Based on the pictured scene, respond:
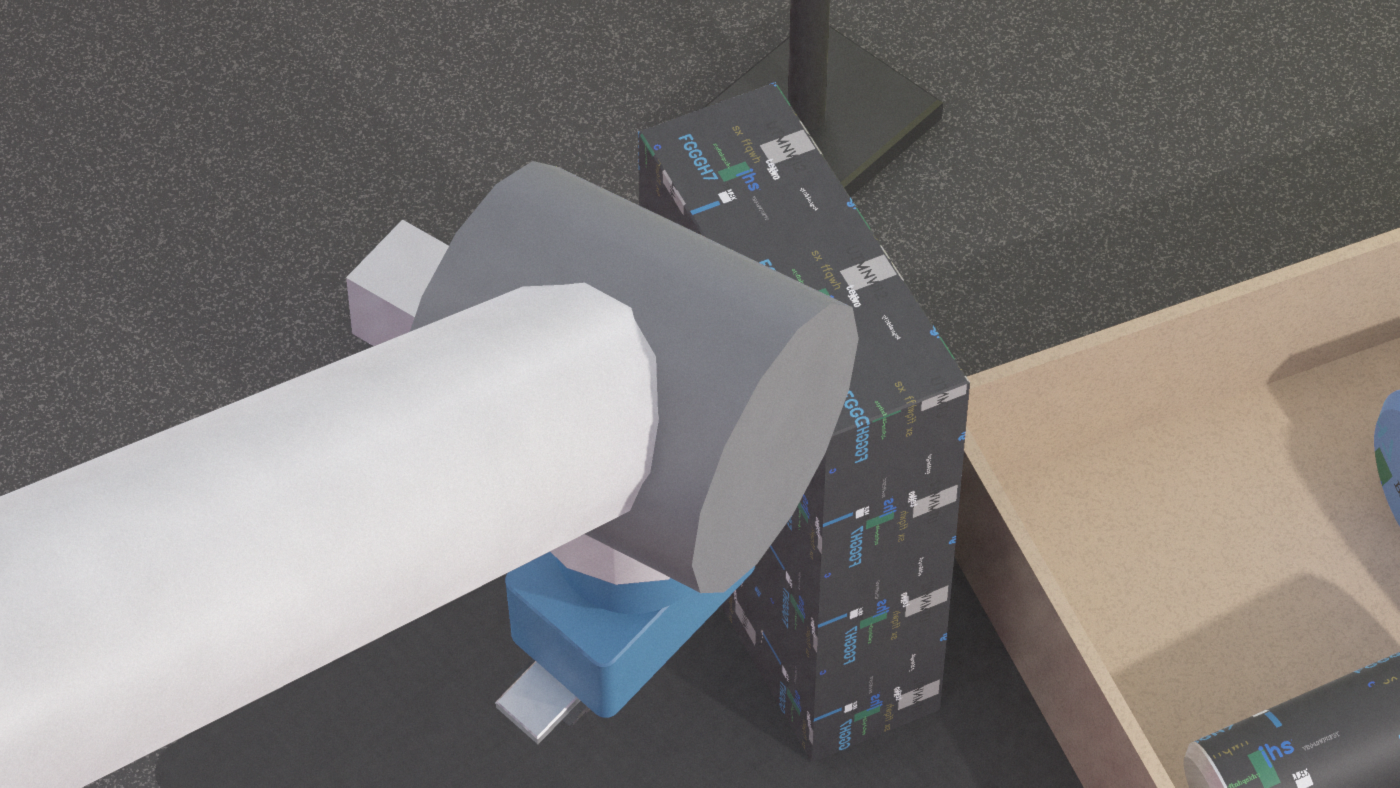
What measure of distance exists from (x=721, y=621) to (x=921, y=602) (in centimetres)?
12.6

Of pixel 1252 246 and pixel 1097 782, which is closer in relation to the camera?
pixel 1097 782

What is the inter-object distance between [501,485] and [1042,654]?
0.72 meters

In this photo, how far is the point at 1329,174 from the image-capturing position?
181.1 cm

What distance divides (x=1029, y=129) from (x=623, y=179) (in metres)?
0.18

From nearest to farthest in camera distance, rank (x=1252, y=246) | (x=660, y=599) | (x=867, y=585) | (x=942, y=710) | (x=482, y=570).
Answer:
(x=482, y=570)
(x=660, y=599)
(x=867, y=585)
(x=942, y=710)
(x=1252, y=246)

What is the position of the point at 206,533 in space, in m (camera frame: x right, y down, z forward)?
(-0.102, 0.029, 0.841)

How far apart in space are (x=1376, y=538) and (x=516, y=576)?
646 millimetres

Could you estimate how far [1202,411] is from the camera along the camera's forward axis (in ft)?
5.67

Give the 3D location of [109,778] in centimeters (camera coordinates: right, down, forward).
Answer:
(-23.6, 15.3, 162.2)

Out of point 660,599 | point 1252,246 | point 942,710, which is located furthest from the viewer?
point 1252,246

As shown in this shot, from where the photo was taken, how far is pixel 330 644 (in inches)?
34.67

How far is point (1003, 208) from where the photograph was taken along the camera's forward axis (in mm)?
1799

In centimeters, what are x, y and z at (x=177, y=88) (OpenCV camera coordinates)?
(-23.7, -13.8, 184.0)

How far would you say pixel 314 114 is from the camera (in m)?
1.83

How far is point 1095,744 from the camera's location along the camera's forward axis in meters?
1.59

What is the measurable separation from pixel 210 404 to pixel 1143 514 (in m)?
0.40

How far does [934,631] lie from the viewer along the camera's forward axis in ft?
5.22

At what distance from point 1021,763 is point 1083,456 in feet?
0.50

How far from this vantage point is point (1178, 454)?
1714mm

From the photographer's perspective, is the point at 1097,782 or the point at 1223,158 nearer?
the point at 1097,782

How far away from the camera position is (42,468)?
171.3 cm
